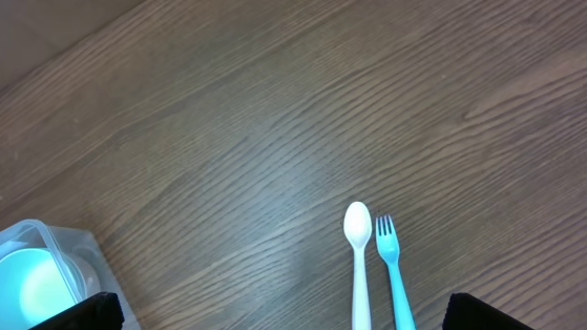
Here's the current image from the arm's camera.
**After a horizontal flip of this photo, the gripper would be on which side of the blue fork at [386, 235]: right or left?**
right

**Sideways bump of the blue fork at [386, 235] with the gripper: trailing edge is left or right, camera view?**
left

**From the camera's view, if the gripper moved a little leftward, would the space between it and the white spoon at [358, 219] get smaller or larger?**
larger

